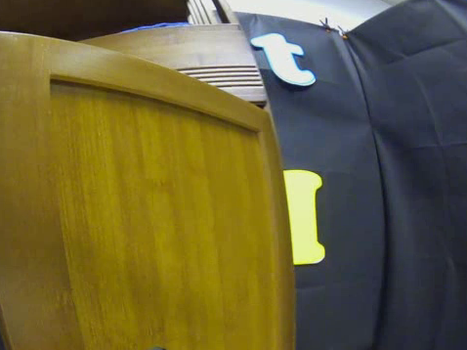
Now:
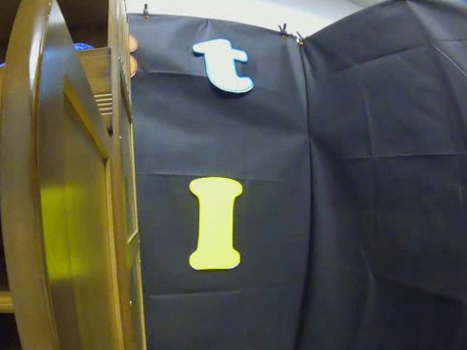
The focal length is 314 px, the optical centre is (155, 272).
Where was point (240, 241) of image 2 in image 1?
[324, 234]
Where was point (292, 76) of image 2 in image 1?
[345, 69]
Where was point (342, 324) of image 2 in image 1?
[424, 313]
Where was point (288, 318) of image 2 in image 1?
[369, 312]
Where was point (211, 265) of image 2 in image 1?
[301, 260]
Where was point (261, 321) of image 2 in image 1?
[344, 316]
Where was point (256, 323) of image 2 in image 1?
[340, 319]
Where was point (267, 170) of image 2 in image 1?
[340, 162]
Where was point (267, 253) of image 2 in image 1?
[348, 245]
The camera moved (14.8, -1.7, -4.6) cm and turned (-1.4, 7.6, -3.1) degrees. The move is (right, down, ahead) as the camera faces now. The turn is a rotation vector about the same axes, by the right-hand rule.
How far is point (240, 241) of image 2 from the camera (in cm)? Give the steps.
In image 1: (324, 234)
Lens distortion: too large to triangulate
Depth by eye: about 105.4 cm
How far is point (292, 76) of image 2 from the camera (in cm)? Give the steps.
In image 1: (345, 69)
Lens distortion: too large to triangulate
Depth by eye: about 95.9 cm
